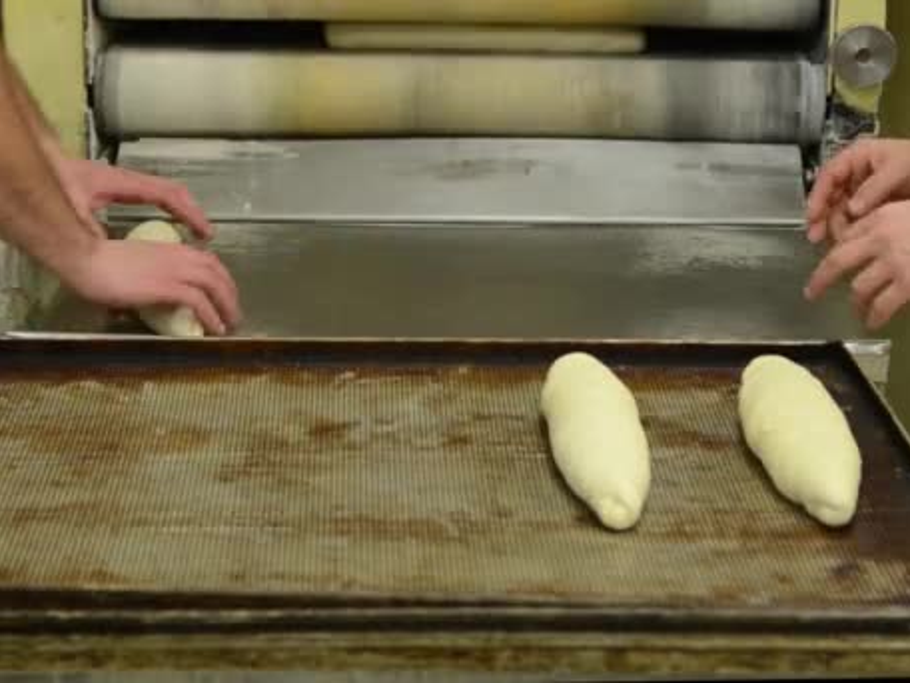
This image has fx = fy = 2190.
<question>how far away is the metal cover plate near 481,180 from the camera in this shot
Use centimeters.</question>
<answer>It's 186.7 centimeters away.</answer>
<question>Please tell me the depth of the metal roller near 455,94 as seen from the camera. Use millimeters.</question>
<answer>1870 millimeters.</answer>
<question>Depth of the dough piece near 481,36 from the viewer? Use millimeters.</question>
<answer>About 1903 millimeters from the camera.</answer>
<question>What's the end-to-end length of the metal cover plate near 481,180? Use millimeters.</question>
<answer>It comes to about 575 millimeters.</answer>
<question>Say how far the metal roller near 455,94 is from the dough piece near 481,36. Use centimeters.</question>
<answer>Straight line: 6.8 centimeters.</answer>
